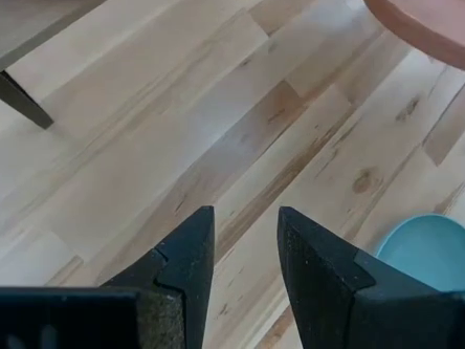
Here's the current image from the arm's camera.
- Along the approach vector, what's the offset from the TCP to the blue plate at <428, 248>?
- 0.259 m
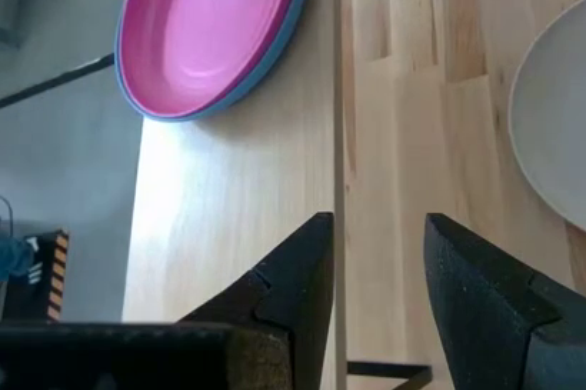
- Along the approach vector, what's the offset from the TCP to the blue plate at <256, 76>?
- 0.219 m
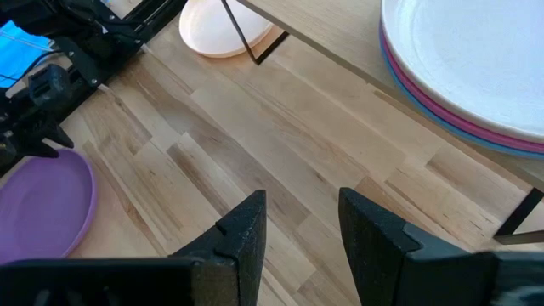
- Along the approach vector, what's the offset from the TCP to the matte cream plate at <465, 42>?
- 0.113 m
